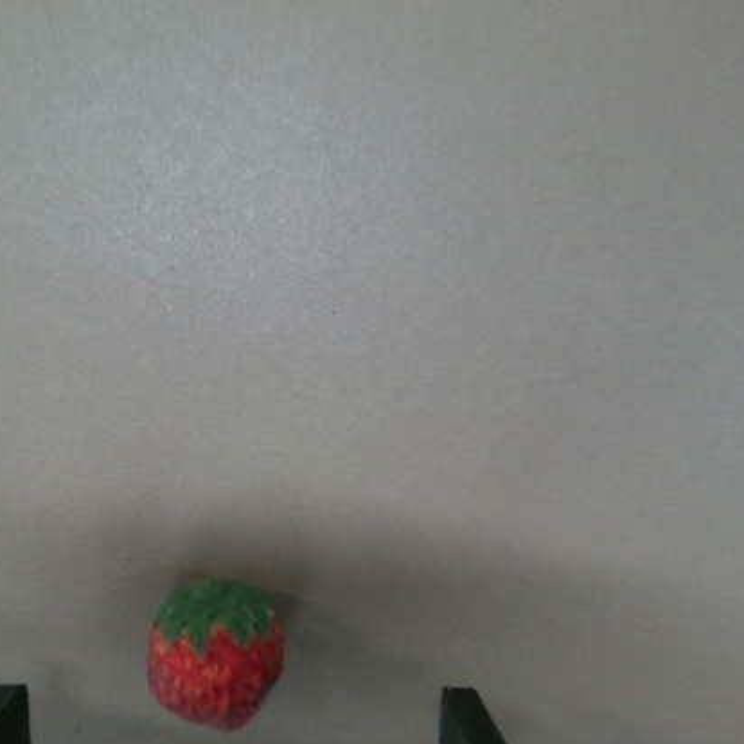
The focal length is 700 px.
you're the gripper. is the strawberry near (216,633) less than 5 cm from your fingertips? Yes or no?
yes
